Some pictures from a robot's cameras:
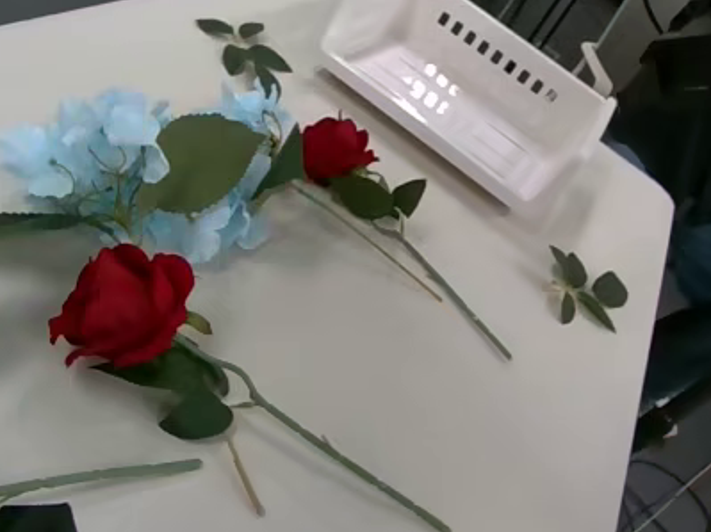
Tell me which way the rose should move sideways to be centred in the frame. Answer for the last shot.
right

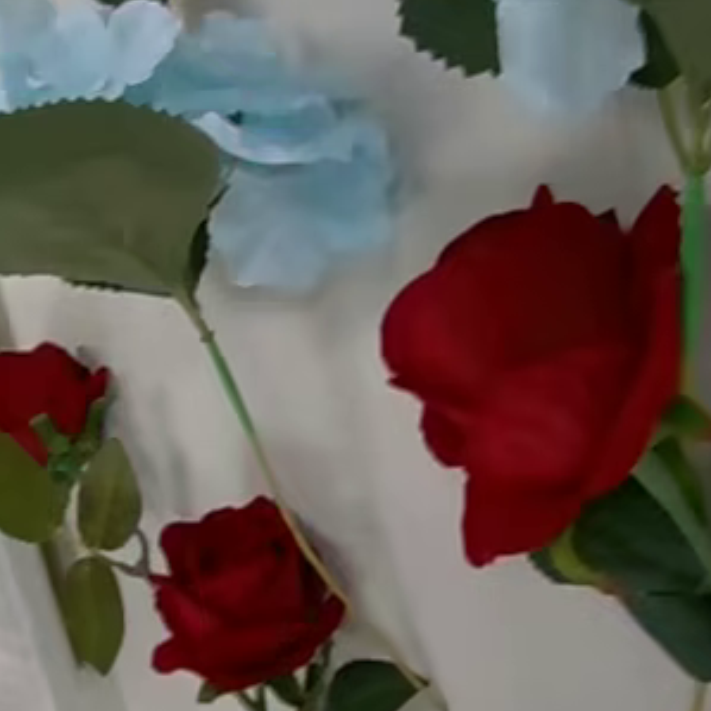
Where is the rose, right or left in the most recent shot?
right

